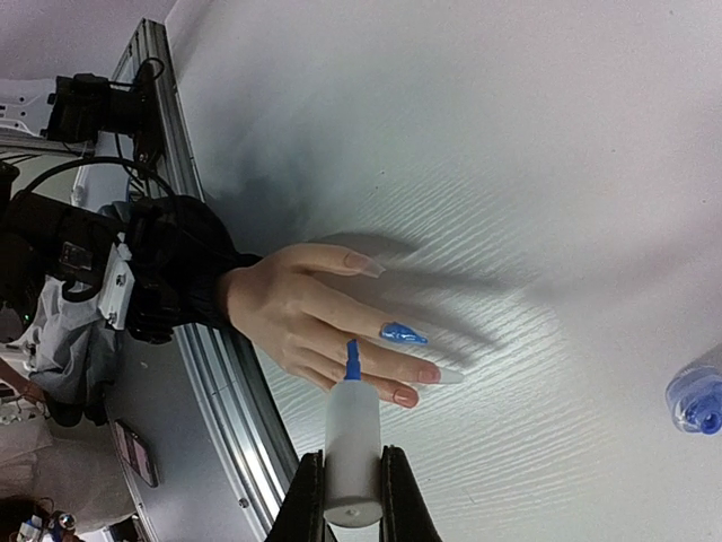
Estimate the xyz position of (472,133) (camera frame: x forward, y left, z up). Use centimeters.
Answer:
(21.5, -7.1, 8.3)

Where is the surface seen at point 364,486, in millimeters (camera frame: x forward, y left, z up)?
(80, -3, -49)

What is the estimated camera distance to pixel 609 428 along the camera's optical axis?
168 millimetres

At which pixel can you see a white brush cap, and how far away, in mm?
[353, 446], 90 mm

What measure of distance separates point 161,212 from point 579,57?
0.30 meters

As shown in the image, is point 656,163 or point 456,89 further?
point 456,89

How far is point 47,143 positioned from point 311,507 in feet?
2.77

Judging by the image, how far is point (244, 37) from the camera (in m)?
0.35

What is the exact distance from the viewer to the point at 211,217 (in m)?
0.36

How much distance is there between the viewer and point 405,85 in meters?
0.24

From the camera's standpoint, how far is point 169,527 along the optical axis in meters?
0.51

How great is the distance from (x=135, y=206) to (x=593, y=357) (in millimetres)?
307

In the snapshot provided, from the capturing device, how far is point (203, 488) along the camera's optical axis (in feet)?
1.34

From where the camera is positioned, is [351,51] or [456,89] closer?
[456,89]

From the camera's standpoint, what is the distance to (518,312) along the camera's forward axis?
0.20 m

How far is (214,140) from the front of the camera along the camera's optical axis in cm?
38.0

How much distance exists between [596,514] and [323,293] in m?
0.22

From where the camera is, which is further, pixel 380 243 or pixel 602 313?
pixel 380 243
